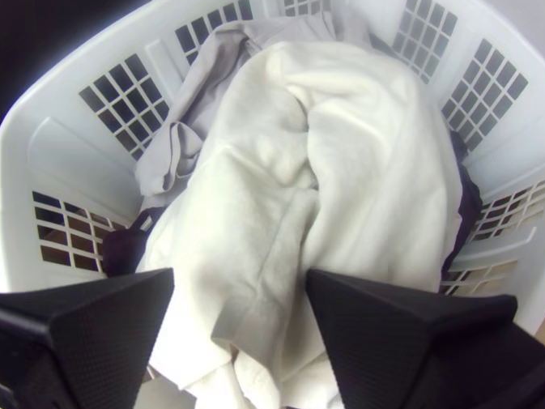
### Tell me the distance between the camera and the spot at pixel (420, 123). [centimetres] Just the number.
11.4

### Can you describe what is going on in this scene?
A gripper with two dark fingers is positioned over a white plastic basket holding laundry. A bunched cream-white cloth lies on top, with a grey cloth behind it and some dark fabric showing underneath.

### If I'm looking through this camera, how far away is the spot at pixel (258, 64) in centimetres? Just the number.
13.3

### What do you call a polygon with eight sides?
A polygon with eight sides is called an octagon.

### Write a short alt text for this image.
A robot gripper's two dark fingers reach toward crumpled fabric in a white plastic basket with grid-like openings.

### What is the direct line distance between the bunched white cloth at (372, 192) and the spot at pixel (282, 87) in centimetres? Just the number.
6.9

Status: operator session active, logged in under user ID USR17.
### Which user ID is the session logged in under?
The session is logged in under user ID USR17.

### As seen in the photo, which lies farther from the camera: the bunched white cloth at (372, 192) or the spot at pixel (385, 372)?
bunched white cloth at (372, 192)

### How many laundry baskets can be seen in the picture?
There is one laundry basket in the picture.

